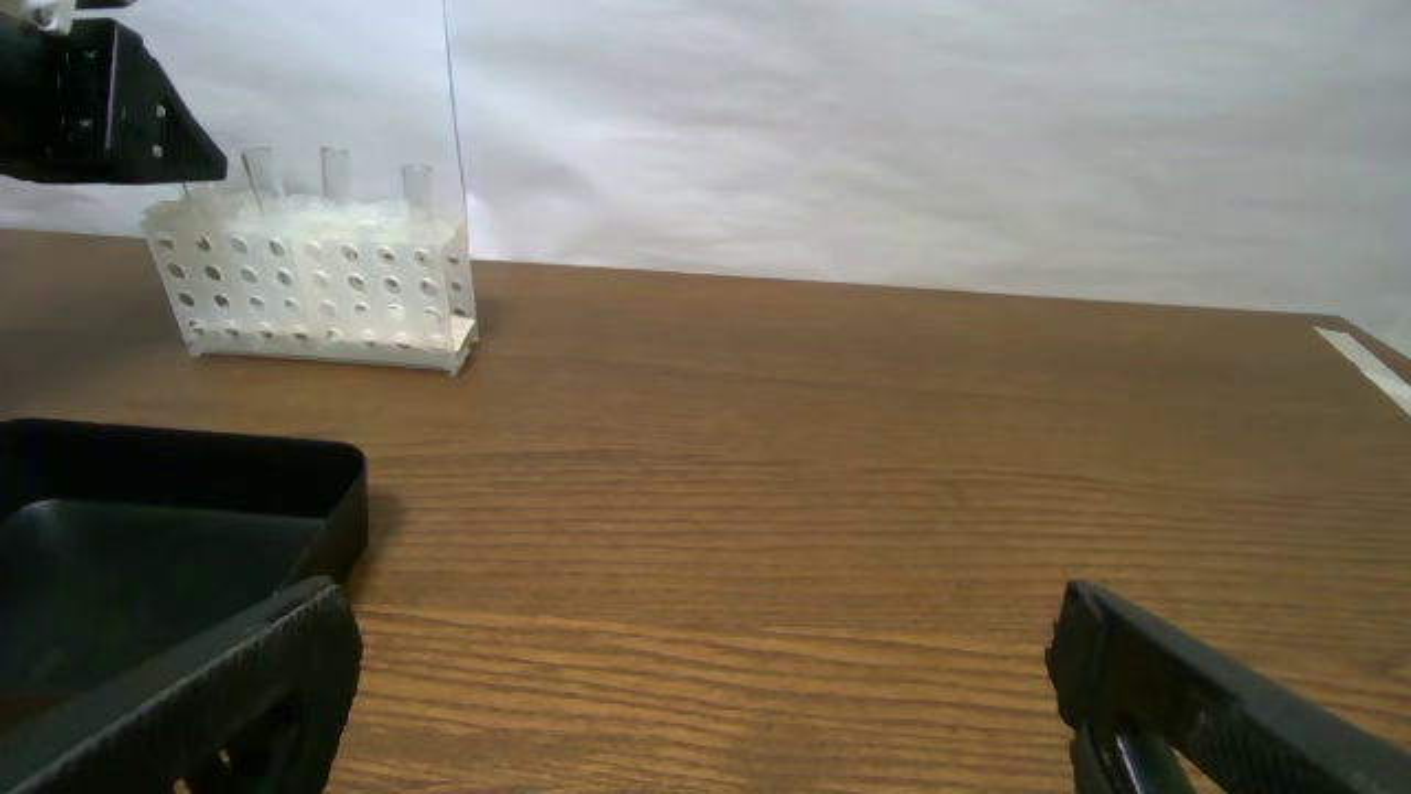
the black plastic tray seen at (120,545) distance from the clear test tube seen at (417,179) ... 351 millimeters
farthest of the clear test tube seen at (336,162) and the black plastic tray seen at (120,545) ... The clear test tube
